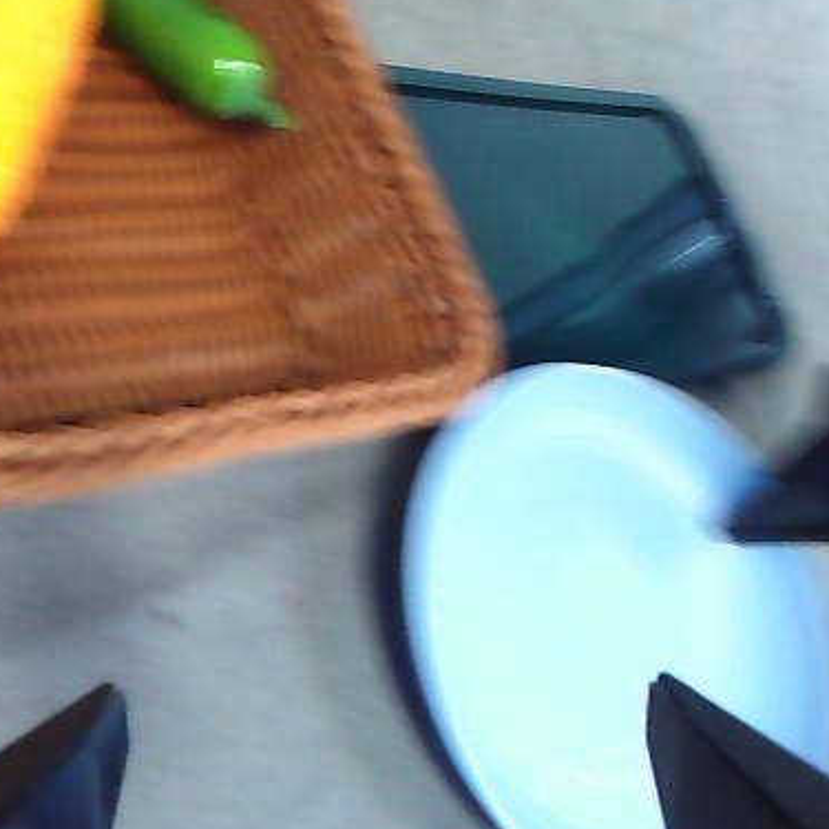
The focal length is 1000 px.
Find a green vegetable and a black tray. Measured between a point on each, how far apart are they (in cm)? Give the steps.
Green vegetable: at (186, 34), depth ~ 34.1 cm
Black tray: at (584, 233), depth ~ 48.2 cm
Offset in the image plane ~ 16.6 cm
Depth offset = 48.2 - 34.1 = 14.1 cm
Straight-line distance = sqrt(offset in the image plane**2 + depth offset**2) = sqrt(16.6**2 + 14.1**2) = 21.8 cm
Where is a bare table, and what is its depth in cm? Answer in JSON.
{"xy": [177, 666], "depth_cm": 30.0}
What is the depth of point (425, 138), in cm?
44.7
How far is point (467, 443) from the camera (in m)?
0.39
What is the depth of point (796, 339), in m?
0.55
